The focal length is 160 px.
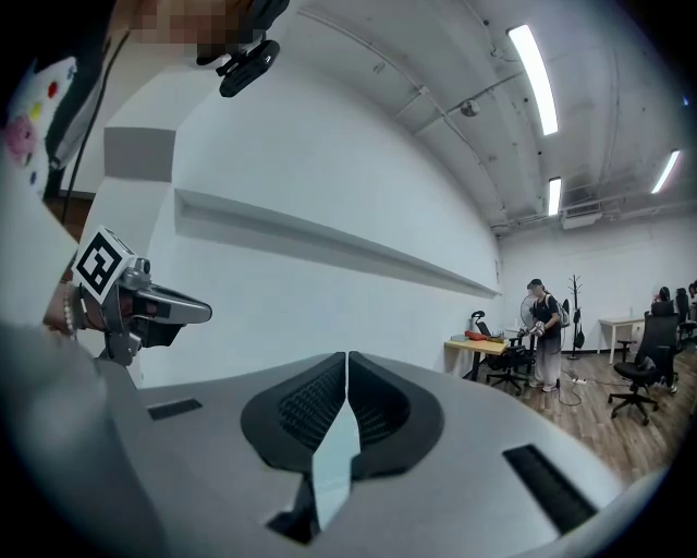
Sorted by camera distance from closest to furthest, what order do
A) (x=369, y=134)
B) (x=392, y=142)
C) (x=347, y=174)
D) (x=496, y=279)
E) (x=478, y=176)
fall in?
(x=347, y=174) → (x=369, y=134) → (x=392, y=142) → (x=478, y=176) → (x=496, y=279)

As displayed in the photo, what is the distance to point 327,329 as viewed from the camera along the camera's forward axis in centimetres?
89.1

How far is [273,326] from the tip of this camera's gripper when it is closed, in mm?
756

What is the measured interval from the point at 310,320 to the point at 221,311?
43.9 centimetres

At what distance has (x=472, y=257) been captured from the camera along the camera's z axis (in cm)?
198.4

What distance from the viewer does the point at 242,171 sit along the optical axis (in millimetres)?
583

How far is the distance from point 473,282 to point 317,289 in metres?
2.22

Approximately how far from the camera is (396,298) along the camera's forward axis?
123.6cm

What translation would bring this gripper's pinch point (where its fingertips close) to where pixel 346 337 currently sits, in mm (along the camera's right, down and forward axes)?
(-17, 335, 852)

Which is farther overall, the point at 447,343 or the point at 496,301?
the point at 496,301

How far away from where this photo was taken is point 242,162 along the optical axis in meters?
0.58

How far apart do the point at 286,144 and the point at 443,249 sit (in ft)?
5.01

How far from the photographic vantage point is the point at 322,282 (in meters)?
0.91

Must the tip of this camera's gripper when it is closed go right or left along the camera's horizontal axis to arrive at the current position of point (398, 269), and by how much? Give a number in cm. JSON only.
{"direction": "right", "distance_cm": 38.3}

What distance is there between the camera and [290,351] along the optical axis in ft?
2.50

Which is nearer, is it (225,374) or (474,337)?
(225,374)

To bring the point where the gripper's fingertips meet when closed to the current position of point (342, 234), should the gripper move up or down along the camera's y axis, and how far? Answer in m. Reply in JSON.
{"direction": "up", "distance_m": 0.265}

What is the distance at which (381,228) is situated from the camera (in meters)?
1.01

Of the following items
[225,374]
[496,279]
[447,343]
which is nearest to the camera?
[225,374]

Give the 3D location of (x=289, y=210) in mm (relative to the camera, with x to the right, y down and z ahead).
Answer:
(-280, -285, 694)

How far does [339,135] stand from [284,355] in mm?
1383

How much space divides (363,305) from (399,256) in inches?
18.13

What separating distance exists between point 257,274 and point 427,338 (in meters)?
1.51

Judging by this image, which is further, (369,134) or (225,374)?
(369,134)

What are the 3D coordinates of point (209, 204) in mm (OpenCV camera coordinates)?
(-634, -311, 570)

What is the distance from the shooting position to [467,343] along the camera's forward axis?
1484mm

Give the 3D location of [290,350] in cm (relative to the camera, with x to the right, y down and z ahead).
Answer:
(-30.8, 39.1, 76.2)
